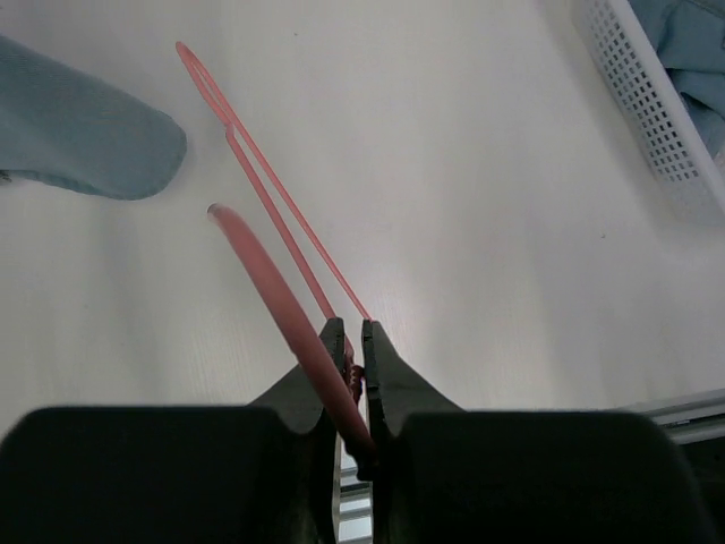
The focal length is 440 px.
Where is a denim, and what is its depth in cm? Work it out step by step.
Position in the image: (79, 135)
Opposite edges: (52, 185), (99, 80)
Span in pixels = sqrt((99 - 52)^2 + (185 - 80)^2) = 115 px
True span: about 11.6 cm
Distance from the camera = focal length * true span / span in pixels = 440 * 11.6 / 115 = 44.4 cm
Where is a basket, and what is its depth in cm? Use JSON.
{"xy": [688, 175], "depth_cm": 41.7}
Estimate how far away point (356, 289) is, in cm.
46.2
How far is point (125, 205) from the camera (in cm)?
45.1
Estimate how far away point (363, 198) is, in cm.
46.6
